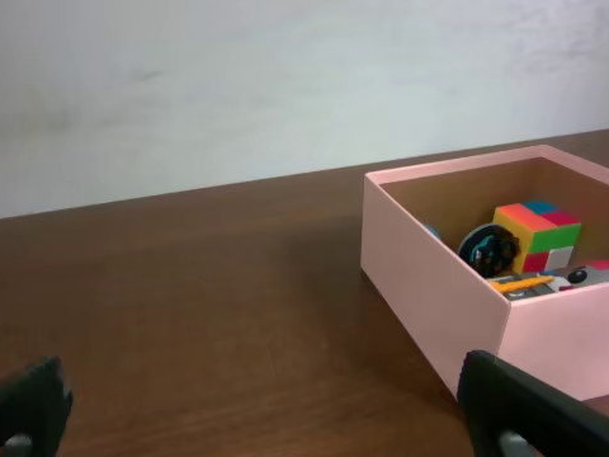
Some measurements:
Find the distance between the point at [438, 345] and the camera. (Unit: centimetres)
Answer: 30.0
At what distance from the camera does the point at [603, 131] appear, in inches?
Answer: 29.5
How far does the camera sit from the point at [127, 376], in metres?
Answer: 0.308
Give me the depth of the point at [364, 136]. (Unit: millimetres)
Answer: 650
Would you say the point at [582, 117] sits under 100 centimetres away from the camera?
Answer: Yes
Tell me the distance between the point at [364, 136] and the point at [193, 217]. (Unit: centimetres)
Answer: 29.5
